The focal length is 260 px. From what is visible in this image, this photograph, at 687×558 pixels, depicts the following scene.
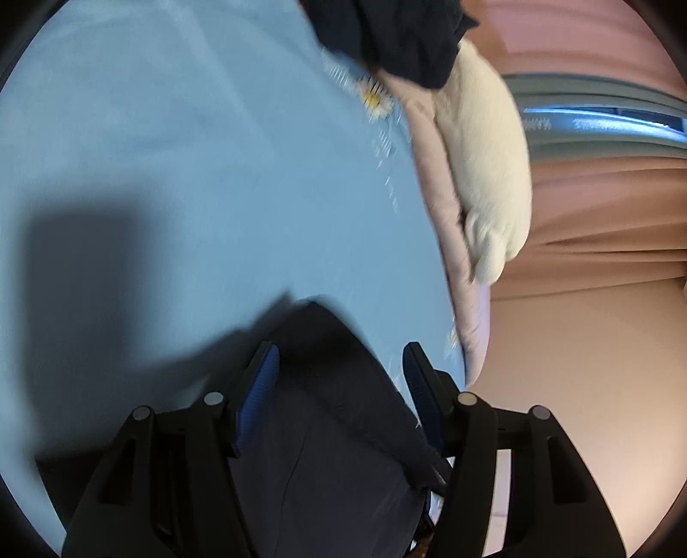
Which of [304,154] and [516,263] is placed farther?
[516,263]

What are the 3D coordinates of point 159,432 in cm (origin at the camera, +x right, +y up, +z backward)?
(-6.0, -4.9, -6.1)

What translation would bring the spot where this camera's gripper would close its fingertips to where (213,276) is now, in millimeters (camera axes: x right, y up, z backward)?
(-73, 39, -6)

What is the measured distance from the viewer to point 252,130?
6.18 inches

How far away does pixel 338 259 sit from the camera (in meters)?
0.243

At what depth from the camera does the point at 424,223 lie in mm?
472

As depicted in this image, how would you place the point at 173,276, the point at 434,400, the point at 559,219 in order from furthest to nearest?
the point at 559,219, the point at 173,276, the point at 434,400

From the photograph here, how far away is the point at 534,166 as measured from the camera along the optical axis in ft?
3.092

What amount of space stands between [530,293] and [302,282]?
1660 millimetres

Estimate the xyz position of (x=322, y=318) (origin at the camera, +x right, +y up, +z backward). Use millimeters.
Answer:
(-14, -24, -179)

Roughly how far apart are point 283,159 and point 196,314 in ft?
0.429

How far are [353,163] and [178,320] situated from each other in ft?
0.777

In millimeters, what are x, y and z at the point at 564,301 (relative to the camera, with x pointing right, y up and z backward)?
(1344, -109, -1186)

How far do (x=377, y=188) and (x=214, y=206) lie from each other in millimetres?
227

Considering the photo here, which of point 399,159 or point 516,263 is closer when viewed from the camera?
point 399,159

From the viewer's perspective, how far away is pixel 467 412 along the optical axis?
6.8cm

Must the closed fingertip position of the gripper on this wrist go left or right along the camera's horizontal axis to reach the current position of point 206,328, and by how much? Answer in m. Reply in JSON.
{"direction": "left", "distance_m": 0.075}

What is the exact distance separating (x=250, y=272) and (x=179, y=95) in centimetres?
12.5

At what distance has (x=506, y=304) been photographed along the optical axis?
140.8 cm

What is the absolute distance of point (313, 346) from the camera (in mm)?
170

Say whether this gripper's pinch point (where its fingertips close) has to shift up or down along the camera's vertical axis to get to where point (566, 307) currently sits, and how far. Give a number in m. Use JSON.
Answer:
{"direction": "down", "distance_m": 0.111}

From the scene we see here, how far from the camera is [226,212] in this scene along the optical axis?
0.473 feet

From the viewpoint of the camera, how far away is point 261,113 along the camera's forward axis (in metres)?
0.162

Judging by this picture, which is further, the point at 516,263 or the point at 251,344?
the point at 516,263

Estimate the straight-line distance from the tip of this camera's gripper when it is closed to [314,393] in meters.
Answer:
0.058

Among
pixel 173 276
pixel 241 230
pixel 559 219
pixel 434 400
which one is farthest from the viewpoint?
pixel 559 219

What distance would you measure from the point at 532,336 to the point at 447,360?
100.5 cm
